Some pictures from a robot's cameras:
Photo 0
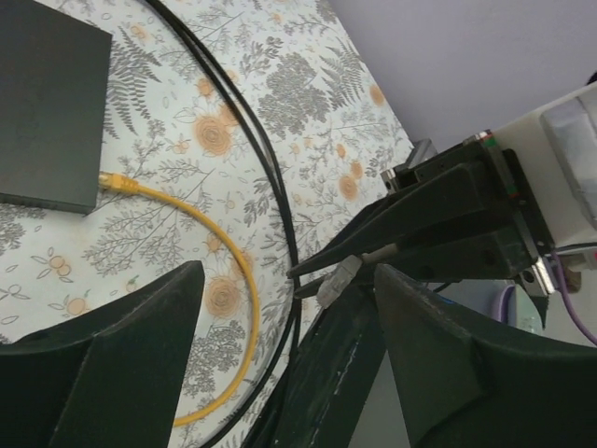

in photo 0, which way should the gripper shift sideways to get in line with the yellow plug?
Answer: Left
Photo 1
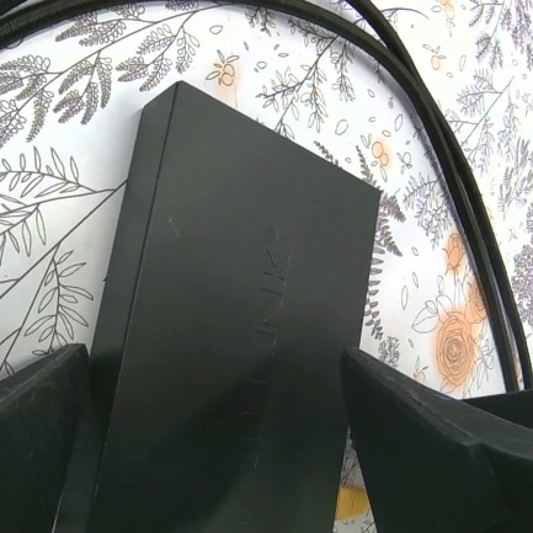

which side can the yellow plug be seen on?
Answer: Right
